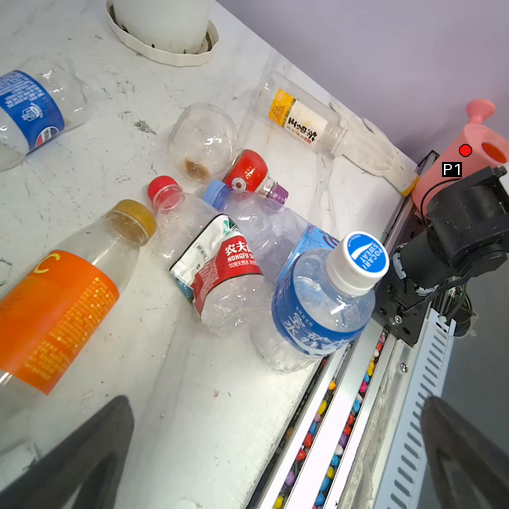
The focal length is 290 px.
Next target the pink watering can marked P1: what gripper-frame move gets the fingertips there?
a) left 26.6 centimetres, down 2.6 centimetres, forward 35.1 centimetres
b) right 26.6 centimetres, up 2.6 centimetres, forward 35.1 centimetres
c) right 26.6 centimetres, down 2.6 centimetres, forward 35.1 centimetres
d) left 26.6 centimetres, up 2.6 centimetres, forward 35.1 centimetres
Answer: b) right 26.6 centimetres, up 2.6 centimetres, forward 35.1 centimetres
